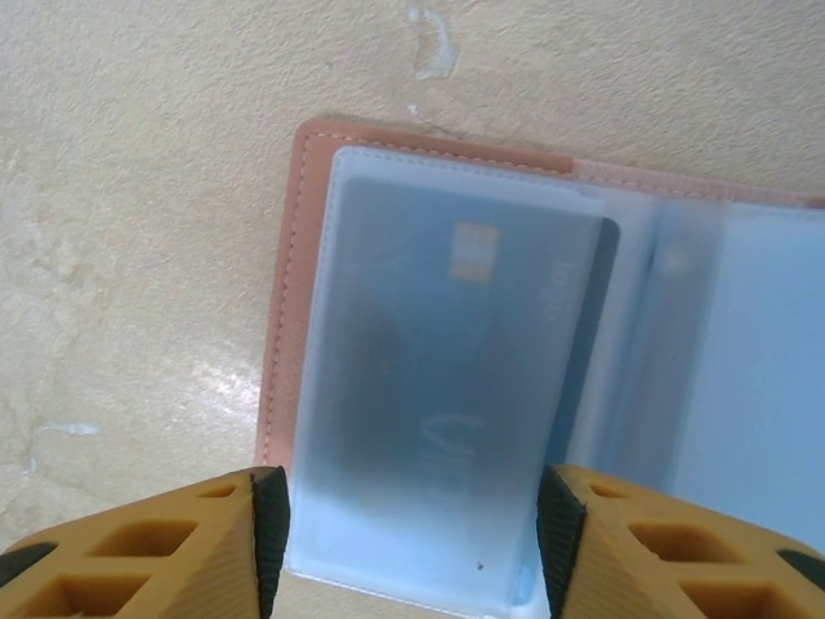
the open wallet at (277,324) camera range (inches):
5
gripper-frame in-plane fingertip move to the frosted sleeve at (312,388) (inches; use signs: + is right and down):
(-1, 0)
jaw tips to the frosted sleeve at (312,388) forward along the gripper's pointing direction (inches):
1
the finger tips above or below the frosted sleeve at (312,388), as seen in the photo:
below
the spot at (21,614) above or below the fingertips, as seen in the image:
below
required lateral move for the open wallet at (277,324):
left
